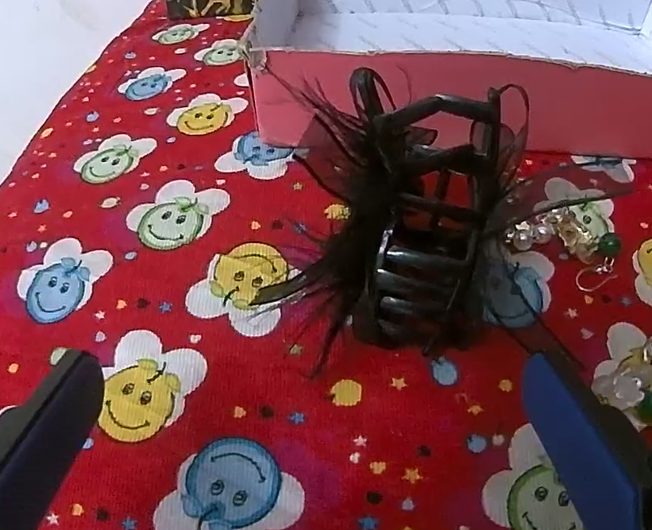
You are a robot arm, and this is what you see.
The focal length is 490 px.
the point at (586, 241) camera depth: 166 mm.
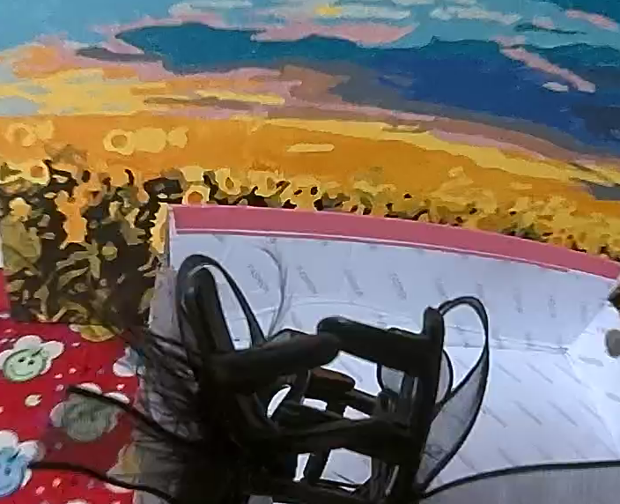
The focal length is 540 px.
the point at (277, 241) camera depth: 274 mm.
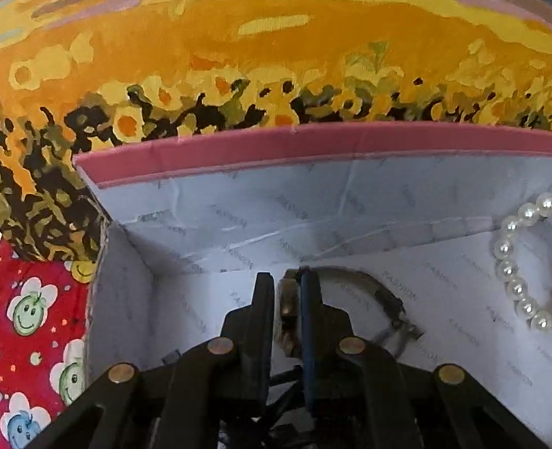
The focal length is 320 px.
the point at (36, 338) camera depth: 135 mm.
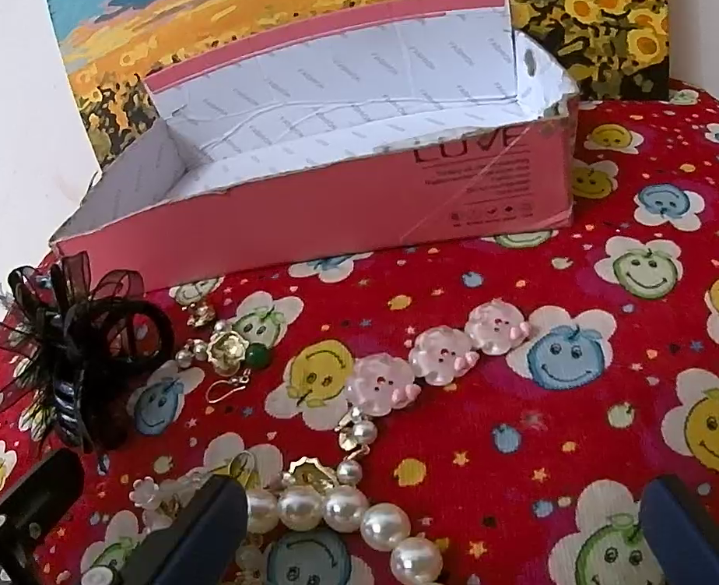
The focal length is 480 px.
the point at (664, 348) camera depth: 135 mm.
